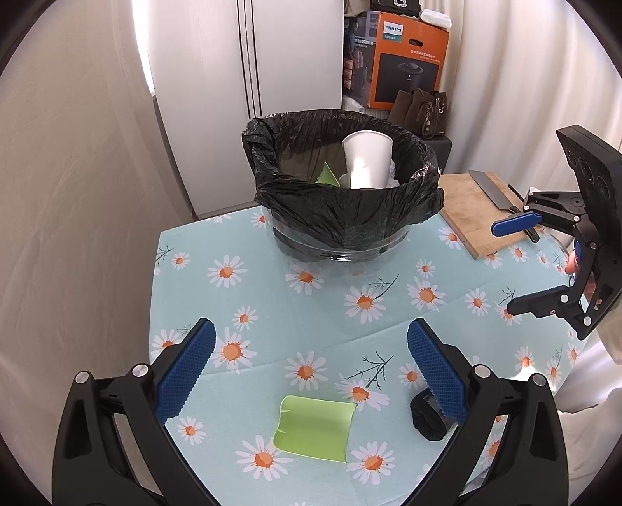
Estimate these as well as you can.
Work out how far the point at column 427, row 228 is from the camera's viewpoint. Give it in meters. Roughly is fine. Estimated at 0.44 meters.
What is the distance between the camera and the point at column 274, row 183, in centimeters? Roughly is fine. Looks like 24 centimeters.
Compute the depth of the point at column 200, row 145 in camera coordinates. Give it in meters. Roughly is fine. Roughly 1.14 meters.
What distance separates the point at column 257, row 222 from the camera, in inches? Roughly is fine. The point at column 257, row 222 sits about 18 inches away.
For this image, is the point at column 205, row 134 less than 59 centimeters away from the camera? no
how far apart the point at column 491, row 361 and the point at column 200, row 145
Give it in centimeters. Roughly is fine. About 147 centimeters apart.
